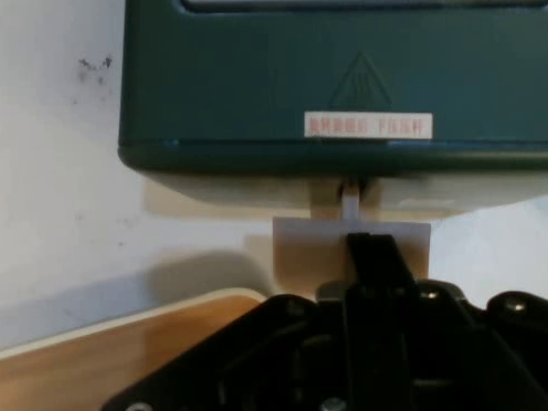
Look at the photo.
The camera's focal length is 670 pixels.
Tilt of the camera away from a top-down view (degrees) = 6
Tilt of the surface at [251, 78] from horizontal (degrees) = 1
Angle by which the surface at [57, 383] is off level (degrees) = 3
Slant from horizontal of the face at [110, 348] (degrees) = 26
